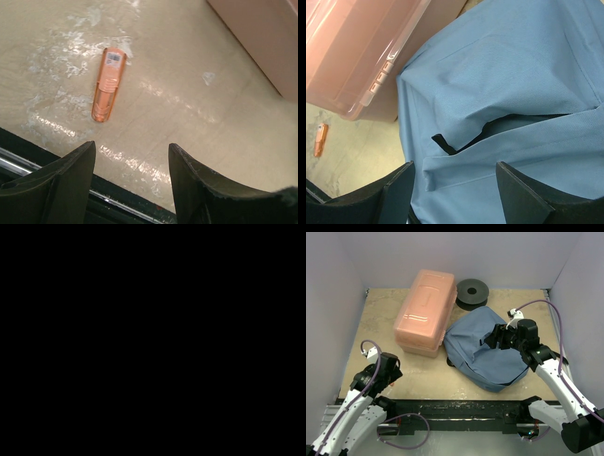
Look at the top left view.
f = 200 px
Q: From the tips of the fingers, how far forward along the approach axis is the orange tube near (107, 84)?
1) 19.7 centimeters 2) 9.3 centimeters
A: 2)
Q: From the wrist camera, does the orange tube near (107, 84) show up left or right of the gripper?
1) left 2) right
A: 1)
